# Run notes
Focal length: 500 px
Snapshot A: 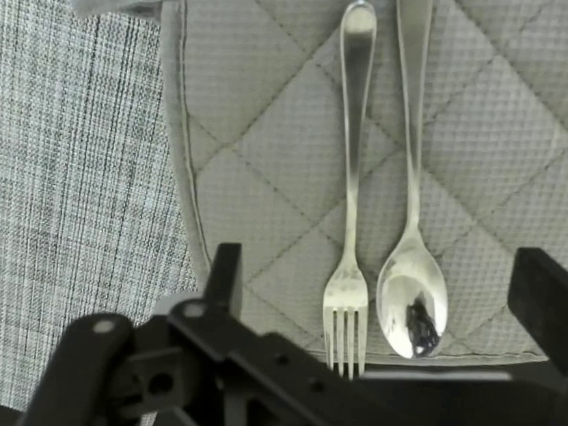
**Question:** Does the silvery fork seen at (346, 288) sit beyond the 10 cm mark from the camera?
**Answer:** yes

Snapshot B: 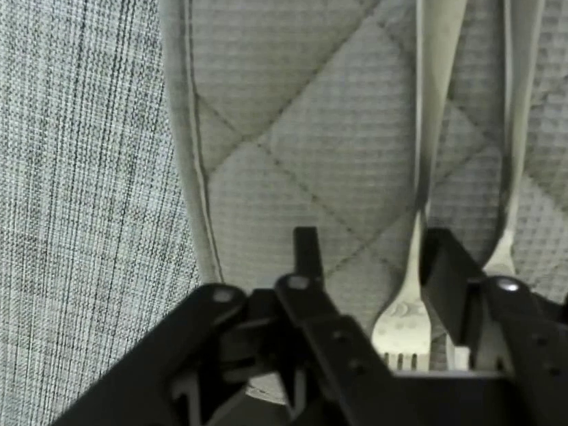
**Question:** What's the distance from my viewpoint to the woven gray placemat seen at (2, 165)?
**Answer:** 29.7 cm

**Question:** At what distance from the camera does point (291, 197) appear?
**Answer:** 16.7 cm

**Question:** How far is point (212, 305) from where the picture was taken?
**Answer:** 11.5 cm

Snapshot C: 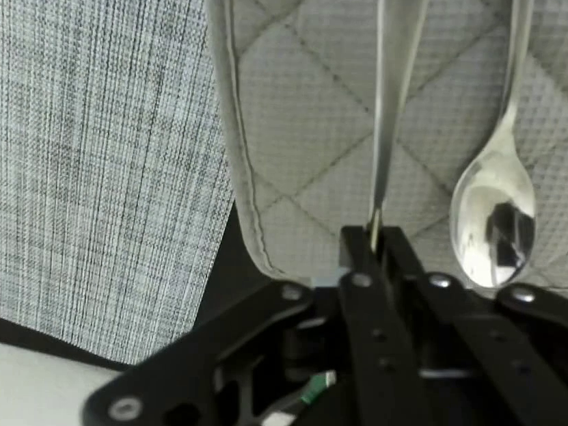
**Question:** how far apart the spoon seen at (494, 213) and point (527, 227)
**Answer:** 1.2 cm

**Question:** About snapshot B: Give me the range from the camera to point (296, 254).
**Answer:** 14.6 cm

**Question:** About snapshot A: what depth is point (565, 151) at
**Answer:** 21.4 cm

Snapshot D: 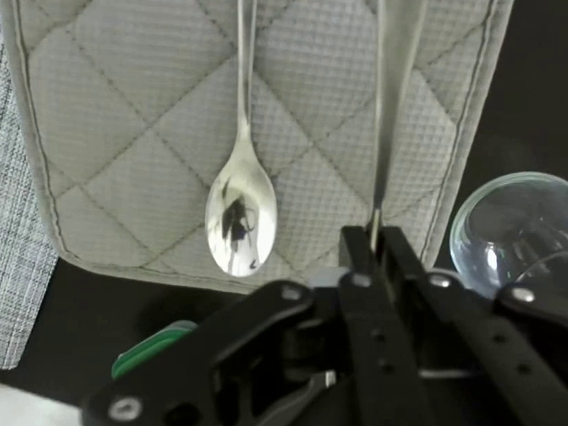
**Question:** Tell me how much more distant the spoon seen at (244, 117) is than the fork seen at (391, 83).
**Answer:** 6.1 cm

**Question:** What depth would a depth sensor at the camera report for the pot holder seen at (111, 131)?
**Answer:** 22.7 cm

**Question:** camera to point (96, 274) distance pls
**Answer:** 40.1 cm

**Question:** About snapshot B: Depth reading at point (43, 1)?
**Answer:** 25.3 cm

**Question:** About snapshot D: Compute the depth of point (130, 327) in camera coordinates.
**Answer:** 42.4 cm

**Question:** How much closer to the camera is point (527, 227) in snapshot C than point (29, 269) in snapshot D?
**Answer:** 21.5 cm

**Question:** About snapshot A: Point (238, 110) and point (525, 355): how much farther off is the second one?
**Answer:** 5.9 cm

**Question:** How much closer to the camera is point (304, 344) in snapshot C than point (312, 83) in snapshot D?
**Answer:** 9.0 cm

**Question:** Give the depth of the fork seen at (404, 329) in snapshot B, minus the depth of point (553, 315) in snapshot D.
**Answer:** 7.4 cm

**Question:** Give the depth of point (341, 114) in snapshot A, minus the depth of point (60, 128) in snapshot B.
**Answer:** -7.5 cm

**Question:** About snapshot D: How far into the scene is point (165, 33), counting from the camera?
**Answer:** 20.5 cm

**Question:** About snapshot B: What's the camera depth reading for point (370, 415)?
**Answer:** 7.5 cm

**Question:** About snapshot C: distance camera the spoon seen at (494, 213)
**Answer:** 18.4 cm

